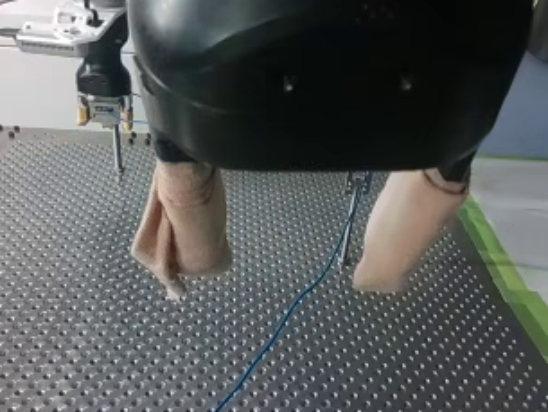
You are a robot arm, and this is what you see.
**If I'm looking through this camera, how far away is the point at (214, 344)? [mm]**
581 millimetres

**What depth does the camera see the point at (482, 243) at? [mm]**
803 millimetres

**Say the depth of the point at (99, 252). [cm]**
70.7 centimetres

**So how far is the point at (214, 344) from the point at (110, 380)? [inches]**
4.4 inches

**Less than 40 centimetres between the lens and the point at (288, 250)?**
no

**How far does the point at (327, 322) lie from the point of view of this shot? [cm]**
62.4 centimetres

